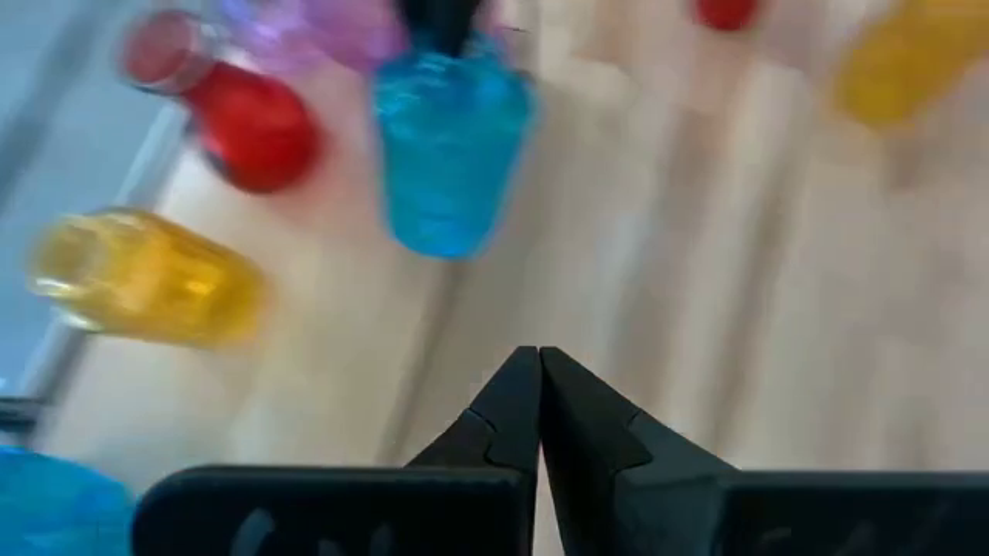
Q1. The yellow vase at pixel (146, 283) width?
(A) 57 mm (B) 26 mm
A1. A

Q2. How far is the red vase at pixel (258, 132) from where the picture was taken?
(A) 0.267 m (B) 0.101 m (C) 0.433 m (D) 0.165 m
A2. A

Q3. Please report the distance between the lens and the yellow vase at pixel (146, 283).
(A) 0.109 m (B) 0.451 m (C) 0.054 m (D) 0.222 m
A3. D

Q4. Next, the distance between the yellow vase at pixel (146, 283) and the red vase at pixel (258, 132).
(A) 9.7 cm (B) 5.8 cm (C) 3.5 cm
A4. A

